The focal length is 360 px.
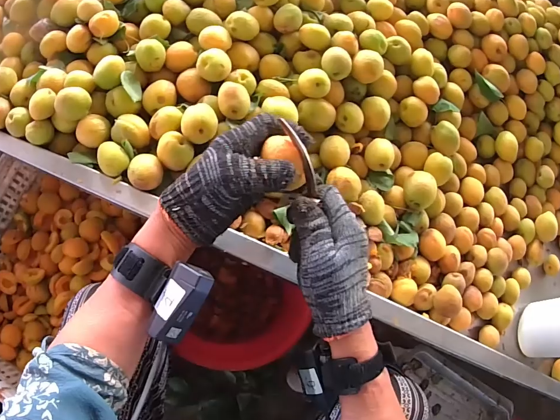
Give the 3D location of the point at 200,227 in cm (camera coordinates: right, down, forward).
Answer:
(-6.8, 1.5, 30.4)

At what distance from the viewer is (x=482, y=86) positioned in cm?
51.1

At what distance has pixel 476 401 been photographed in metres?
0.587

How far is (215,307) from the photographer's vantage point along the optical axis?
0.709 metres

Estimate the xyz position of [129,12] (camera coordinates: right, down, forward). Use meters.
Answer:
(-0.197, -0.292, 0.429)

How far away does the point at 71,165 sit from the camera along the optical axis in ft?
1.256

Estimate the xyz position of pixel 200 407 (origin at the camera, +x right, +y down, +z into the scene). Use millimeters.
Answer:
(-161, 453, 719)

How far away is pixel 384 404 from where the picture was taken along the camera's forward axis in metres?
0.296

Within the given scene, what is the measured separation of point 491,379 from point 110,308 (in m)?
0.697

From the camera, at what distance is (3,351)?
0.515 meters

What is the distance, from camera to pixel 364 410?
0.972 ft

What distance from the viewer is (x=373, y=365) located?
29.5 cm

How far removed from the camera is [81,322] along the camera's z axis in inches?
10.70
